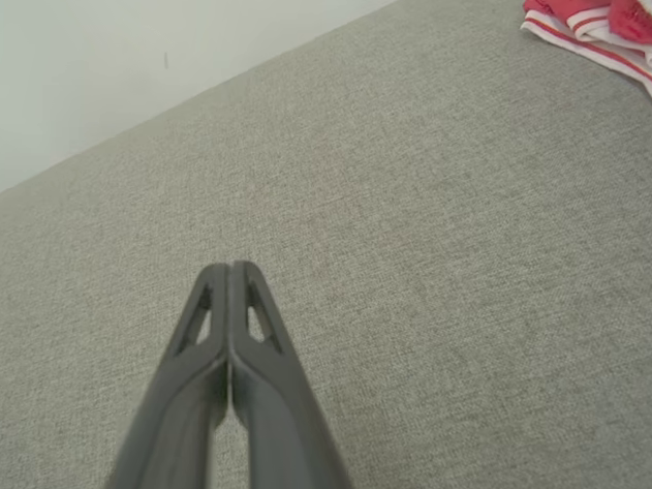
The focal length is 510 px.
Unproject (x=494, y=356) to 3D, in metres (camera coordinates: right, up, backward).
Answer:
(0.054, -0.036, -0.173)

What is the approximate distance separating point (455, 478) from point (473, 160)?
136 millimetres

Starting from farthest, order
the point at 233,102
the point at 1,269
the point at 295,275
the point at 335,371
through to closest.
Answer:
the point at 233,102 > the point at 1,269 > the point at 295,275 > the point at 335,371

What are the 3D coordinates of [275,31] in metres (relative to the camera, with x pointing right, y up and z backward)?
(-0.060, 0.247, -0.592)

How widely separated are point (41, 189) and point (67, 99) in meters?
0.243

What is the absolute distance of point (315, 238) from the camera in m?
0.231

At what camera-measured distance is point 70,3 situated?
0.535 meters

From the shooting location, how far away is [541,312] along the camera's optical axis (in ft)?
0.586

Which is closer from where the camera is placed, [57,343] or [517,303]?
[517,303]

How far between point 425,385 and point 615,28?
182mm

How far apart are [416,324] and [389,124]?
0.126 metres

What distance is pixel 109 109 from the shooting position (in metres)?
0.611

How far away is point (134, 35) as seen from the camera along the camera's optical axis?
0.567 m

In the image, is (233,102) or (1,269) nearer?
(1,269)

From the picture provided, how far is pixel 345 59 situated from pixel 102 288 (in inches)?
8.93

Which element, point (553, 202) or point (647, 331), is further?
point (553, 202)

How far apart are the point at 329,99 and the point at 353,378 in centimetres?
19.5

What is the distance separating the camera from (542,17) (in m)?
0.287

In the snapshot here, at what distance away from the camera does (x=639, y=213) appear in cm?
19.3

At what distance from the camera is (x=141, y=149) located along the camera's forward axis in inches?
15.12

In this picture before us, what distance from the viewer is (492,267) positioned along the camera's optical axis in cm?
19.5

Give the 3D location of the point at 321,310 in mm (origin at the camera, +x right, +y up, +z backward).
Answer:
(-2, -26, -203)

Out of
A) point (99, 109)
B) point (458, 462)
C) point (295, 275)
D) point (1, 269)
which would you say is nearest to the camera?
point (458, 462)
